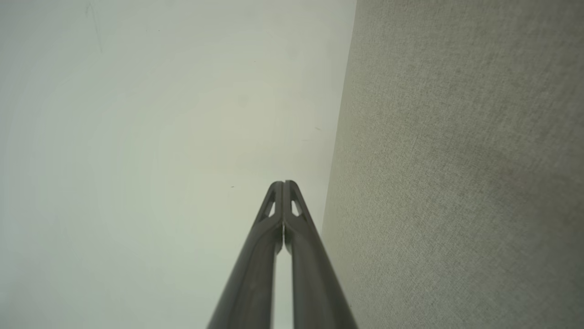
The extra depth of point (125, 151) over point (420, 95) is twenty-seven centimetres.
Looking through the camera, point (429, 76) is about eighteen centimetres away.
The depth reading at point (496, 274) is thirteen centimetres.
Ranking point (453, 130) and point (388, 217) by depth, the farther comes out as point (388, 217).
